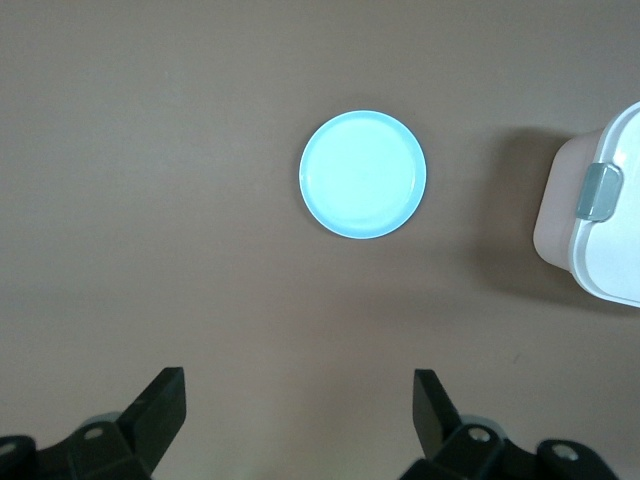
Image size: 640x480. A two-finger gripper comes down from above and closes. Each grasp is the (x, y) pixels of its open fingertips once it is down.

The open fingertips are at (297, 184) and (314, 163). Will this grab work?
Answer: No

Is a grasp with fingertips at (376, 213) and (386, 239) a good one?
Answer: Yes

